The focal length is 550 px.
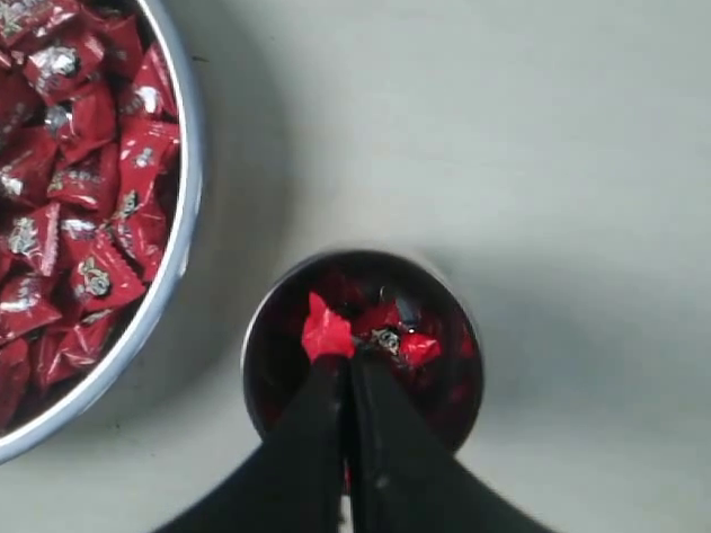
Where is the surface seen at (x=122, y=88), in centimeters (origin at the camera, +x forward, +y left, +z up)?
(21.8, 9.2, 7.0)

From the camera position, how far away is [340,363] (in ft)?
0.358

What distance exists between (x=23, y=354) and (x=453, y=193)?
6.92 inches

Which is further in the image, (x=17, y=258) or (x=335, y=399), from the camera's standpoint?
(x=17, y=258)

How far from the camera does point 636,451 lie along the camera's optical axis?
22.2 centimetres

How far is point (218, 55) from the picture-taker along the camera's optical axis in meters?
0.231

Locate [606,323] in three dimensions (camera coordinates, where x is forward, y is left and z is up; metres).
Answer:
(0.222, -0.099, -0.022)

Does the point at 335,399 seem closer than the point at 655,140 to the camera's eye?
Yes

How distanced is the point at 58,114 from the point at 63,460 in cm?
14.1

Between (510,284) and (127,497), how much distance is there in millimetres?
179

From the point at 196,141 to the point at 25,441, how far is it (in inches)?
4.70

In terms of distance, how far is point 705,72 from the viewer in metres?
0.220

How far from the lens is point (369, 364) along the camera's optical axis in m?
0.110

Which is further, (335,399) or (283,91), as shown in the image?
(283,91)

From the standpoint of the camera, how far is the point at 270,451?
8.0 centimetres

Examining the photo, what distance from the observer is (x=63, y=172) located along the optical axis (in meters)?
0.219

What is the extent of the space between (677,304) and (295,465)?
198 mm

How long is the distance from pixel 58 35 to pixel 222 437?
17.2cm

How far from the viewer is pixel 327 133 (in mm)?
228

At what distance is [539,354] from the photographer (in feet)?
0.733

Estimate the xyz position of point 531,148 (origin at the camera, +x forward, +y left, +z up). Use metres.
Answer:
(0.223, -0.071, 0.048)
